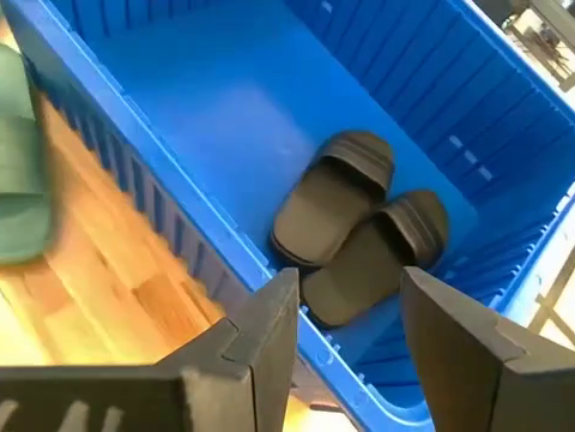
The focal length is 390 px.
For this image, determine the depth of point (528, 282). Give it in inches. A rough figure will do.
12 inches
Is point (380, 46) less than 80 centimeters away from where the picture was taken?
yes
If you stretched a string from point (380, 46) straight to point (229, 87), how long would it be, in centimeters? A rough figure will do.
22 centimeters
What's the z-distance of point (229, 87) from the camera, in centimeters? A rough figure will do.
55 centimeters
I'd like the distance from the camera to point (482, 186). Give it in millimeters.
555 millimeters
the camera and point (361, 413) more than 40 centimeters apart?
no
